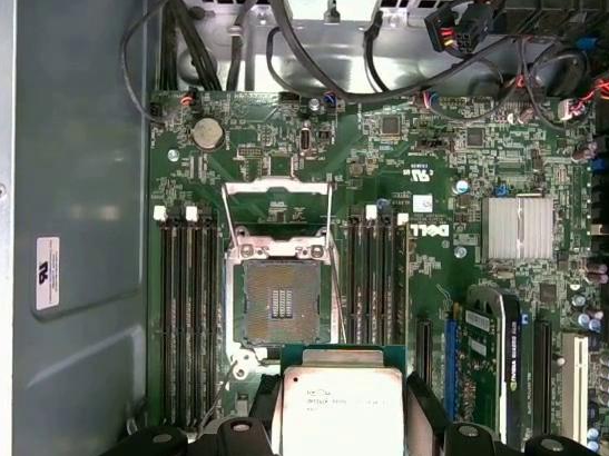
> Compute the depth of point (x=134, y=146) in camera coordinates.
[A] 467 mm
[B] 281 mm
B
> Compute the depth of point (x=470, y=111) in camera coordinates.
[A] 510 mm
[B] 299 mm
B
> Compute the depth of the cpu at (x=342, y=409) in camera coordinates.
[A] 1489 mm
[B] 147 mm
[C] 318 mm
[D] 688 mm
B
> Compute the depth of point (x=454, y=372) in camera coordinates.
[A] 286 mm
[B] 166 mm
A
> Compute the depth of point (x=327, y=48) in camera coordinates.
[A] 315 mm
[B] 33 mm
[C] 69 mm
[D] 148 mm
A
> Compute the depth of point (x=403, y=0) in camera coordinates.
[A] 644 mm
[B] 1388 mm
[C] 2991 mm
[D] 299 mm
D
